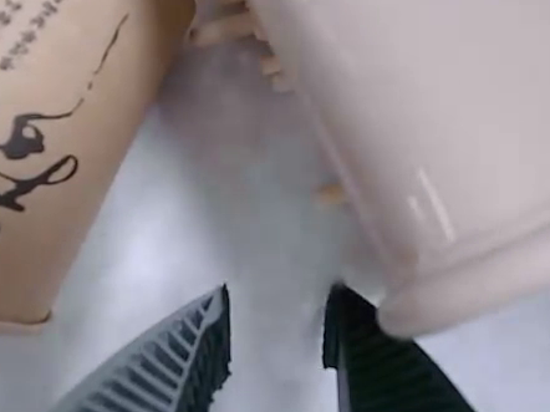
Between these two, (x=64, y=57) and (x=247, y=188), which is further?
(x=247, y=188)

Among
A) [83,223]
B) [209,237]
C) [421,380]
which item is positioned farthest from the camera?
[209,237]

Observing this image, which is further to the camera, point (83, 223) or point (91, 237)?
point (91, 237)

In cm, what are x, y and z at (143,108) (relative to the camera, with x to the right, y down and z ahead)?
(-3.1, -2.3, 13.2)

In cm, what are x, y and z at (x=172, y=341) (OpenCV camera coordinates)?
(-2.0, 2.6, 10.9)

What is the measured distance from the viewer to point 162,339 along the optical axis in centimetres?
10.8

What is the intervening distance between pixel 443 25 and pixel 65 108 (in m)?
0.073

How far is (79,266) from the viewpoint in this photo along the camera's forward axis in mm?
154

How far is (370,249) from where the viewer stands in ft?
0.454

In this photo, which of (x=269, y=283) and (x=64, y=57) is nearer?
(x=64, y=57)

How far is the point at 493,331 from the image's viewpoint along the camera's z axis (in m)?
0.132

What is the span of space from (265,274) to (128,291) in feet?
0.125

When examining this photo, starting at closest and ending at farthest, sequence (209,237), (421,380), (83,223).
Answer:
1. (421,380)
2. (83,223)
3. (209,237)

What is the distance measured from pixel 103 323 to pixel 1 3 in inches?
3.27

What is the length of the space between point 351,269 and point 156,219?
0.053m

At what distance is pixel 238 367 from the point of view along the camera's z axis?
0.462ft

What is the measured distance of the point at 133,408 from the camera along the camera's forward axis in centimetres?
9.1

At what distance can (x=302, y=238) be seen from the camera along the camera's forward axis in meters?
0.142

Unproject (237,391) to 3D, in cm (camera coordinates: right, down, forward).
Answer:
(-0.9, 4.6, 14.0)

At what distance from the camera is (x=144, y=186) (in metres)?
0.152

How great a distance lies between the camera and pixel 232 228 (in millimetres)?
145
